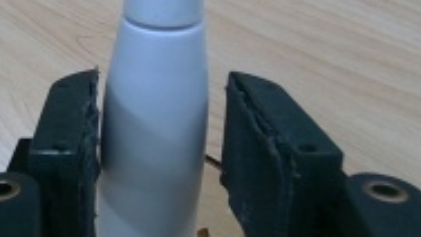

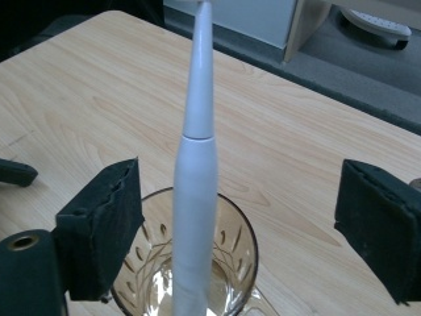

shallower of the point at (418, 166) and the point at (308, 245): the point at (308, 245)
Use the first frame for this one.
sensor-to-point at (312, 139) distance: 0.079m
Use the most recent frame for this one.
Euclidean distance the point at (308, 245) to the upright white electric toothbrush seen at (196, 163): 0.167m
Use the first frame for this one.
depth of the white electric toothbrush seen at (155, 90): 0.084m
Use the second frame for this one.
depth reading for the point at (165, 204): 0.172m
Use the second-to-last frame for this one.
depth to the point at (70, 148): 0.072m
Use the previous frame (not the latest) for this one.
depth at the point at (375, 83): 0.273m
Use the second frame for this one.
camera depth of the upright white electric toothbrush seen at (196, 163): 0.136m
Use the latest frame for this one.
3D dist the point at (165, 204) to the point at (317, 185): 0.181m
